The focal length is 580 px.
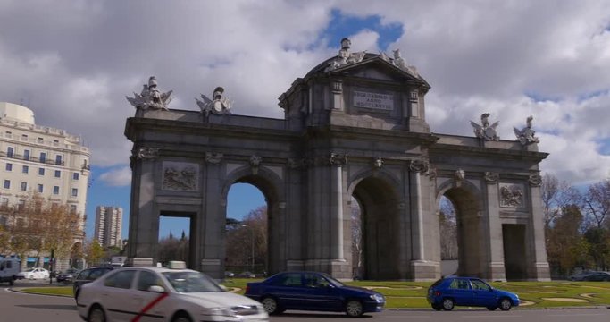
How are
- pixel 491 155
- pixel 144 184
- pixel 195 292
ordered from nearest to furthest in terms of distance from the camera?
pixel 195 292 → pixel 144 184 → pixel 491 155

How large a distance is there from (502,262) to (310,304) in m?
32.9

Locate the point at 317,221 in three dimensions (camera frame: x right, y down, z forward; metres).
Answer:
(0.93, 4.48, 43.03)

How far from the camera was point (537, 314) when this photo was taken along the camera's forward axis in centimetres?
2395

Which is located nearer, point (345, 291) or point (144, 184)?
point (345, 291)

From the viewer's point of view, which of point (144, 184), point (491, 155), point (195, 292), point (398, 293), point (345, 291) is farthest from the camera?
point (491, 155)

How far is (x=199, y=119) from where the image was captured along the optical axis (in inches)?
1738

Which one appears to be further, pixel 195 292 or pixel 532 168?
pixel 532 168

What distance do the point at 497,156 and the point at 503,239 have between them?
27.0ft

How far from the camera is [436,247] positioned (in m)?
47.3

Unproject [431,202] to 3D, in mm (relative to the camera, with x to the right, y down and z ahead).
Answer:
(10517, 3444, 48062)

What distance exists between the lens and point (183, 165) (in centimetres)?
4312

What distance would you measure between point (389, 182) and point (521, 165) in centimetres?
1495

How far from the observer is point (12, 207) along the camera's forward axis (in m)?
78.2

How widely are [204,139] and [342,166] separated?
10.7 meters

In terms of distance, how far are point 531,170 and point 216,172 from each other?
95.0ft

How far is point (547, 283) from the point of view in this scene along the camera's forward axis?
45938 mm

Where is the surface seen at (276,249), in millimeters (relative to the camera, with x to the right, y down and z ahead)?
(-2228, 6859, 45188)

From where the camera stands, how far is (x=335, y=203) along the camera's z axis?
1693 inches

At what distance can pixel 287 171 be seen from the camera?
45594 millimetres

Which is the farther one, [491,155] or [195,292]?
[491,155]

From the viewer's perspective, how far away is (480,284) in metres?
26.8

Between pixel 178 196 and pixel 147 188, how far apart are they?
227cm
